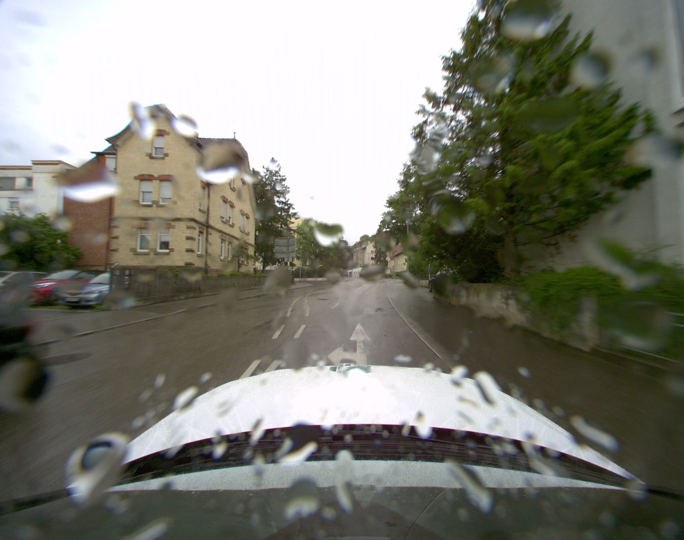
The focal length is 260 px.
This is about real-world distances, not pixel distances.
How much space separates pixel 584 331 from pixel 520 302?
1438 millimetres

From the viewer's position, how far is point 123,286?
9953 mm

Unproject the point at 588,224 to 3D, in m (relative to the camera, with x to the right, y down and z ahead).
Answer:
(5.91, -1.06, 6.24)

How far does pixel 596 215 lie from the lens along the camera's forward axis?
607 cm

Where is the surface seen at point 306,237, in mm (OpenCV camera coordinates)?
(-7500, -5667, 47627)

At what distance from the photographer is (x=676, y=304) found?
4202 mm

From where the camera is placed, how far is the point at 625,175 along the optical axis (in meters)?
5.11

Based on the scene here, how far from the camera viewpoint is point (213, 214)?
1870 cm

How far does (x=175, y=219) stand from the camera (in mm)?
16142

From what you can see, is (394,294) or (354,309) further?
(394,294)

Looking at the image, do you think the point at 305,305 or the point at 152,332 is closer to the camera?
the point at 152,332

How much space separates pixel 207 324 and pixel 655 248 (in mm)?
10624

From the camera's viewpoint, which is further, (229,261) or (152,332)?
(229,261)

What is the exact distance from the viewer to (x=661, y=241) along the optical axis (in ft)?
15.4

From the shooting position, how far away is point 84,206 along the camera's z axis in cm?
1610

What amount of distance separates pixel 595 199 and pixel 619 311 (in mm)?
3013

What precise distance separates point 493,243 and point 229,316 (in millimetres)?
9281

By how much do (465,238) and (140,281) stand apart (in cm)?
1314

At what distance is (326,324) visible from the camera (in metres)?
7.32

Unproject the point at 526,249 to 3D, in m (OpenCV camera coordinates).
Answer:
(4.88, -0.52, 6.96)

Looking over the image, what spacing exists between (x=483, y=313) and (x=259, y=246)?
26997 millimetres

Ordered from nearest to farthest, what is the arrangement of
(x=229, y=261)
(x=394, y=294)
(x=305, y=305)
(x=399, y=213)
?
1. (x=399, y=213)
2. (x=305, y=305)
3. (x=394, y=294)
4. (x=229, y=261)

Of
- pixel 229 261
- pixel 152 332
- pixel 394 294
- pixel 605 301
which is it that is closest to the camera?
pixel 605 301
